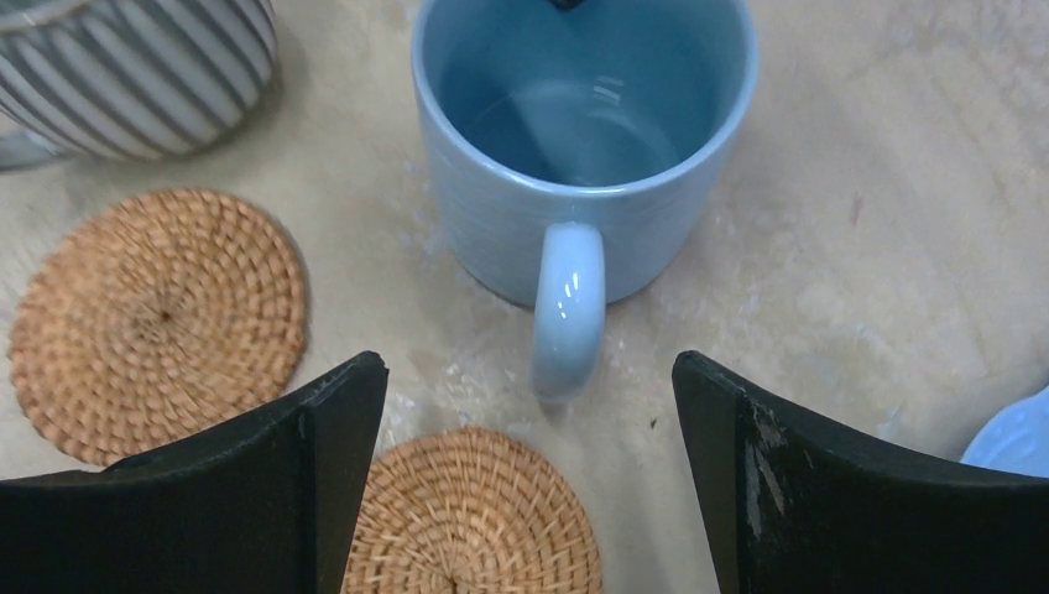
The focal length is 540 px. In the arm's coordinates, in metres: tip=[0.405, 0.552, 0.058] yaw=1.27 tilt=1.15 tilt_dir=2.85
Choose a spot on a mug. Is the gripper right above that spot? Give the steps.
Mug: at (584, 102)
Going straight down, the gripper lands at: (528, 361)
Gap right in the picture ≈ 0.020 m
Gap up in the picture ≈ 0.107 m
Picture right, in the arm's axes = (cos(yaw), sin(yaw)) = (cos(1.27), sin(1.27)) = (0.296, 0.955)
Picture up, in the arm's axes = (-sin(yaw), cos(yaw)) = (-0.955, 0.296)
Move = gap right · picture right + gap up · picture up = 0.020 · (0.296, 0.955) + 0.107 · (-0.955, 0.296) = (-0.096, 0.051) m
Goal = tip + move = (0.405, 0.552) + (-0.096, 0.051) = (0.309, 0.603) m
Distance to move = √((-0.096)² + 0.051²) = 0.109 m
Lined up (within 0.02 m)? 0.109 ≥ 0.02, so no
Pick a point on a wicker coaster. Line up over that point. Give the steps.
Wicker coaster: at (158, 333)
Going straight down, the gripper lands at: (528, 361)
Gap right in the picture ≈ -0.138 m
Gap up in the picture ≈ 0.016 m
Picture right, in the arm's axes = (cos(yaw), sin(yaw)) = (cos(1.27), sin(1.27)) = (0.296, 0.955)
Picture up, in the arm's axes = (-sin(yaw), cos(yaw)) = (-0.955, 0.296)
Move = gap right · picture right + gap up · picture up = -0.138 · (0.296, 0.955) + 0.016 · (-0.955, 0.296) = (-0.056, -0.127) m
Goal = tip + move = (0.405, 0.552) + (-0.056, -0.127) = (0.349, 0.425) m
Distance to move = √((-0.056)² + (-0.127)²) = 0.139 m
Already lined up (within 0.02 m)? 0.139 ≥ 0.02, so no
